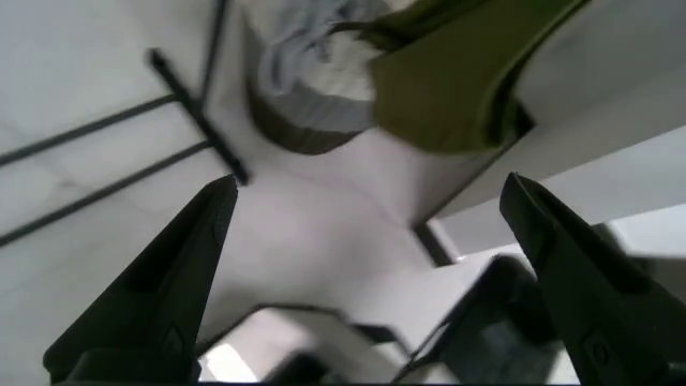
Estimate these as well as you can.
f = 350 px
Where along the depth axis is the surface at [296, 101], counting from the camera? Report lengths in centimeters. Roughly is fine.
74 cm
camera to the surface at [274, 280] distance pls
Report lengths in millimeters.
853 mm
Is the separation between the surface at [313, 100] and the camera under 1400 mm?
Yes
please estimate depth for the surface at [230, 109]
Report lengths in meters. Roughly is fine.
0.94 m
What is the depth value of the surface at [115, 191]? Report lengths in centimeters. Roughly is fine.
76 cm
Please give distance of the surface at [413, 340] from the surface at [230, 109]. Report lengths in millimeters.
808 mm
